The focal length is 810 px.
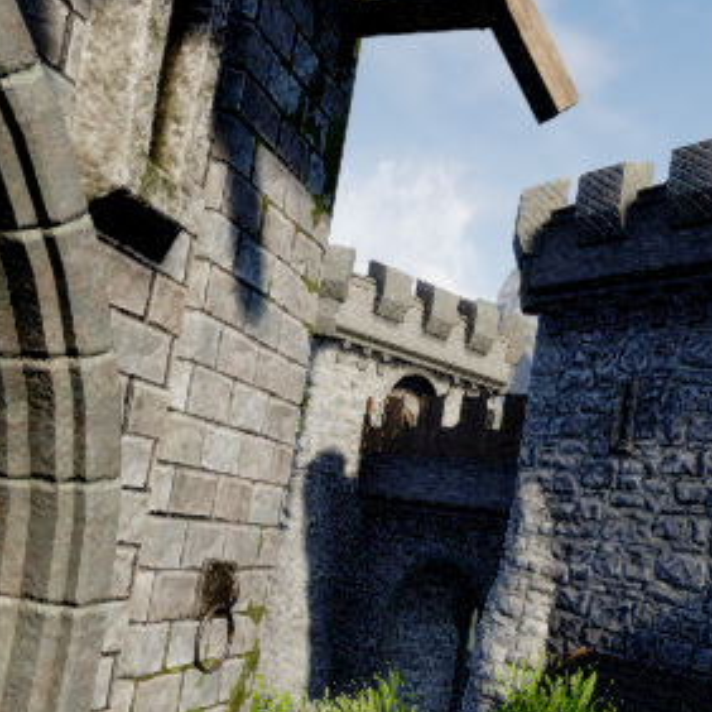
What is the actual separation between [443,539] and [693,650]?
11.6m

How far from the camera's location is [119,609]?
2.68 metres

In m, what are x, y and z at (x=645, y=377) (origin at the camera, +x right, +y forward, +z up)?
(6.93, 19.14, -0.62)

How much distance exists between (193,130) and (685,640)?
17.3 metres

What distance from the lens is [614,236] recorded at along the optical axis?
19994 mm

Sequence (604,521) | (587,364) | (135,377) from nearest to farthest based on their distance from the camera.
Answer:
(135,377)
(604,521)
(587,364)

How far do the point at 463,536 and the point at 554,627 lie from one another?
7.40m

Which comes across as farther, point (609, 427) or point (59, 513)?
point (609, 427)

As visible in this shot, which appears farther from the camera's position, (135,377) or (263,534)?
(263,534)

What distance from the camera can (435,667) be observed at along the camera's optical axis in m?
29.6

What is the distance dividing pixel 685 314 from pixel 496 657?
9.51m

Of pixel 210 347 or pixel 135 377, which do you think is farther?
pixel 210 347

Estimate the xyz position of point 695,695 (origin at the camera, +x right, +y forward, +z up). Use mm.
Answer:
(7007, 15789, -7039)

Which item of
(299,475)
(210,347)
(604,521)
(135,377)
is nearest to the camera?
(135,377)

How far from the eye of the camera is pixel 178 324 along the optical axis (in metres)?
2.90

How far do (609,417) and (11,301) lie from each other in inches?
749

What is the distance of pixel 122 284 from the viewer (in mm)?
2618

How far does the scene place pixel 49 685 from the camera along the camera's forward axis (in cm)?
208

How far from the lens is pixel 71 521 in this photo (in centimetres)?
213

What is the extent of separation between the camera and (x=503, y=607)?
65.5ft

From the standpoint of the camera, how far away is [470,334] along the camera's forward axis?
1336 inches

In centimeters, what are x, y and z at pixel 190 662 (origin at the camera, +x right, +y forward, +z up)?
(-63, 301, -119)

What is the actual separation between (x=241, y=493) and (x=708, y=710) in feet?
51.7
